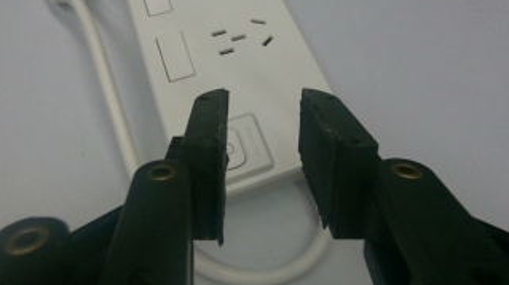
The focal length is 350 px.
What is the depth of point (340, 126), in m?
0.082
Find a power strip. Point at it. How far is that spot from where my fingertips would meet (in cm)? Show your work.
Where the fingertips would meet: at (261, 117), depth ≈ 11.2 cm
Power strip: at (220, 40), depth ≈ 18.7 cm
Ahead = object depth − fingertip depth = 18.7 − 11.2 = 7.5 cm
Right of the fingertips ≈ -1.6 cm
Down from the fingertips ≈ -3.7 cm
Distance = √(ahead² + right² + down²) = √(7.5² + (-1.6)² + (-3.7)²) = 8.5 cm
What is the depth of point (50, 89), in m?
0.200
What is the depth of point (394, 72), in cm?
20.9
